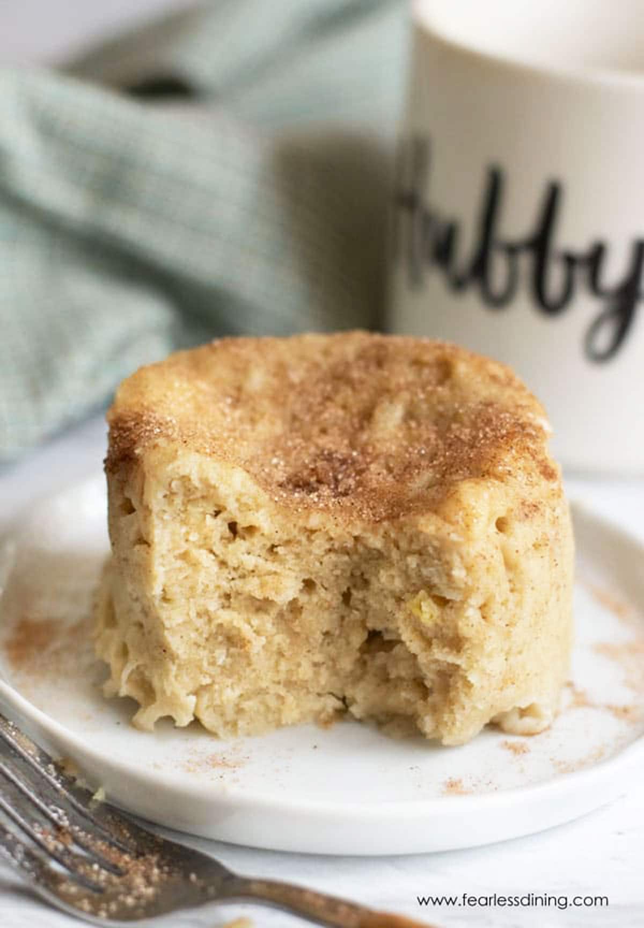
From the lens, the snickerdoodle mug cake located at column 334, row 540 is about 34.3cm away.
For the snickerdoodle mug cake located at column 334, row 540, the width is 8.0cm.
